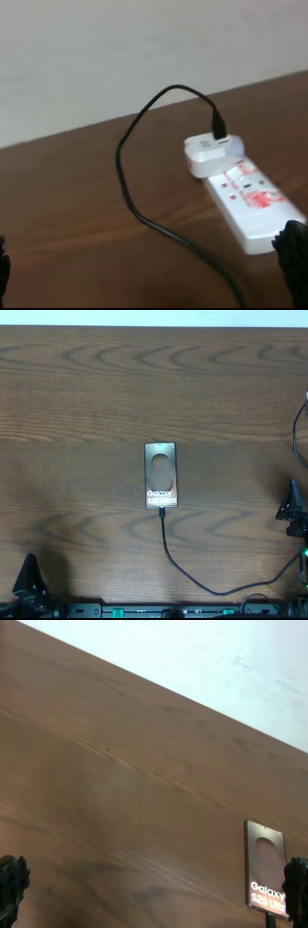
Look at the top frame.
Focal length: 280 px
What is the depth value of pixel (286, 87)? It's roughly 58.2 cm from the lens.
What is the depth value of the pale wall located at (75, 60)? It's roughly 54.0 cm from the lens.
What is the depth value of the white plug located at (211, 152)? It's roughly 33.9 cm from the lens.
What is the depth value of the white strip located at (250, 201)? It's roughly 30.2 cm from the lens.
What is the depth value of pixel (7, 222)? It's roughly 37.7 cm from the lens.
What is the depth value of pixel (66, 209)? It's roughly 38.1 cm from the lens.
